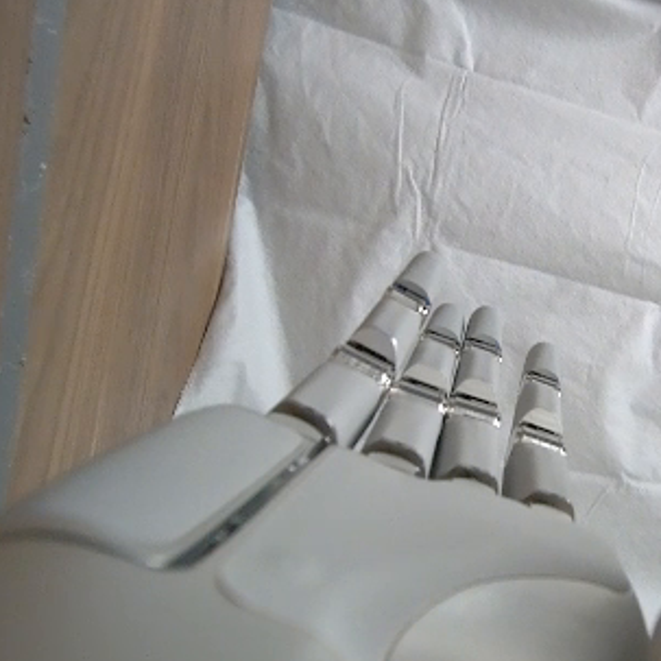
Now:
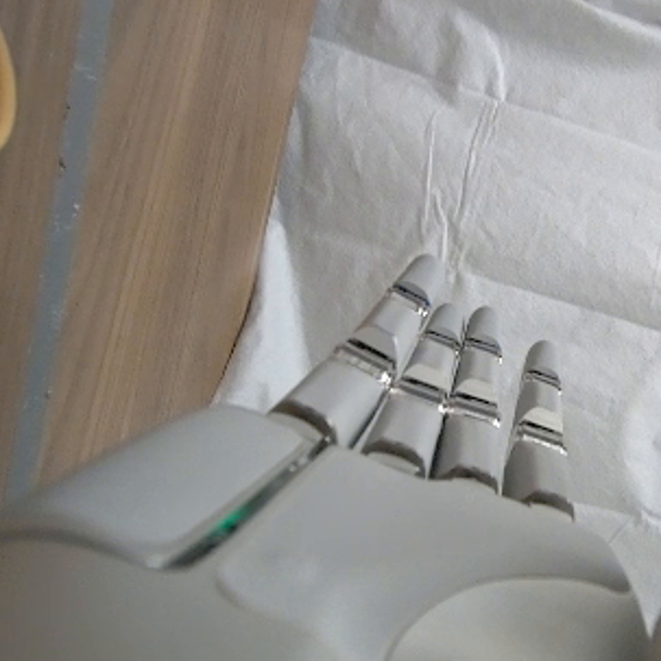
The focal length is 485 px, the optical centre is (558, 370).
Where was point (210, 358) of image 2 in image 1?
[184, 335]
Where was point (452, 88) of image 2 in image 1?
[420, 58]
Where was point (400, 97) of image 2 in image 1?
[366, 67]
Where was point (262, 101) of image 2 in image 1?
[226, 70]
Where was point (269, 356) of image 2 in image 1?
[244, 335]
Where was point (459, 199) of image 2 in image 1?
[431, 170]
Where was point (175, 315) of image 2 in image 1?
[147, 287]
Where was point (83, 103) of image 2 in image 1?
[46, 57]
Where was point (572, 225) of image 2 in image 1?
[545, 194]
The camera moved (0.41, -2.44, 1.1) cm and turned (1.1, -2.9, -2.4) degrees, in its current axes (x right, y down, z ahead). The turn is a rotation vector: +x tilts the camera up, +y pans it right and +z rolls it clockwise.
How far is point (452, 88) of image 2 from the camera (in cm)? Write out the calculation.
Match in image 1: (420, 58)
Lens distortion: small, but non-square pixels can throw off triangulation
Depth ≈ 52.3 cm
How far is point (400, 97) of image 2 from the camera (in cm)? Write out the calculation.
Match in image 1: (366, 67)
Lens distortion: small, but non-square pixels can throw off triangulation
Depth ≈ 51.3 cm
